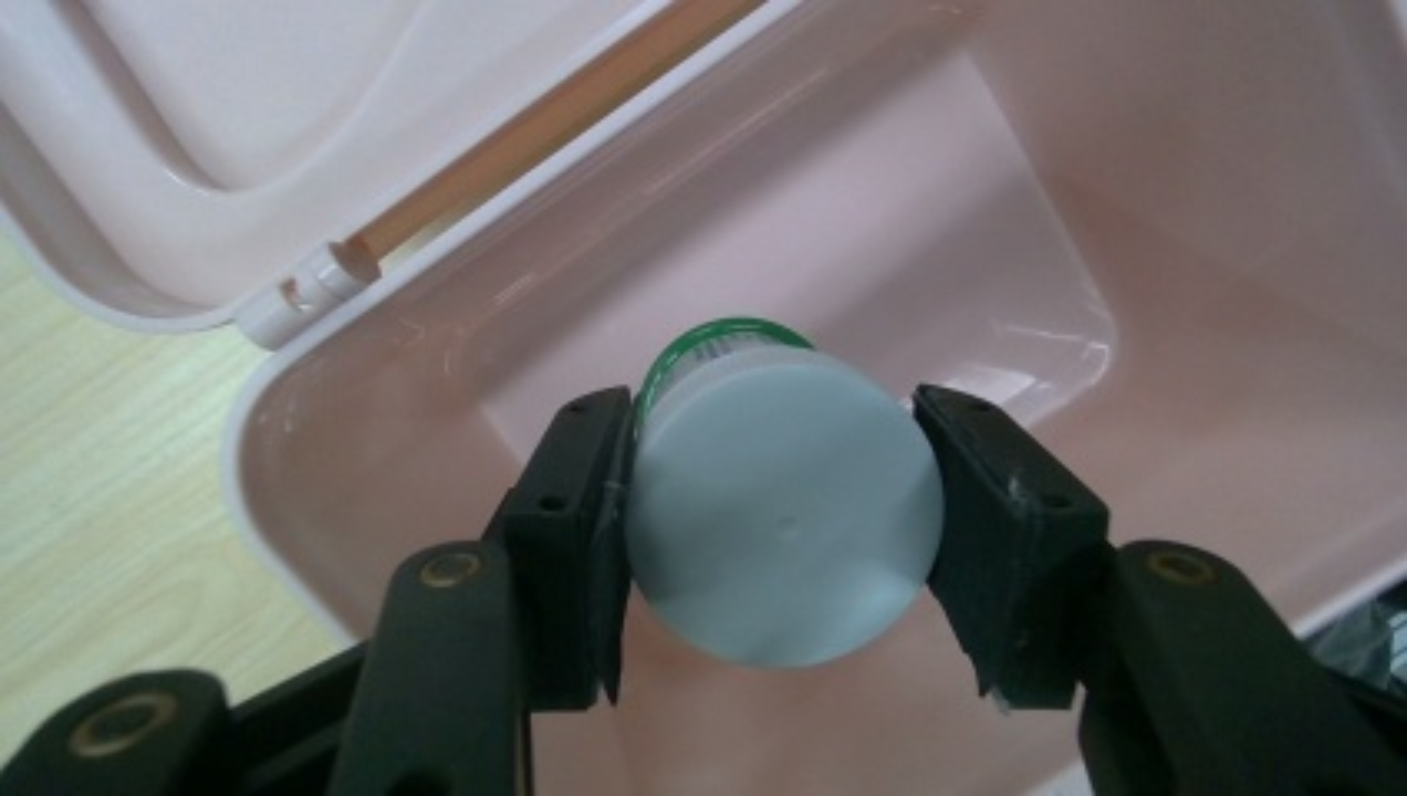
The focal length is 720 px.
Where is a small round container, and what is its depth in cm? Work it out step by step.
Pixel: (784, 522)
Edges: (635, 480), (939, 511)
Apparent span = √((939 - 635)² + (511 - 480)²) = 306 px
Actual span ≈ 3.8 cm
Distance from the camera = focal length · actual span / apparent span = 720 · 3.8 / 306 = 8.9 cm
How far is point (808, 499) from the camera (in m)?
0.09
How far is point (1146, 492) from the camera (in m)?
0.20
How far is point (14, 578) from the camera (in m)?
0.25
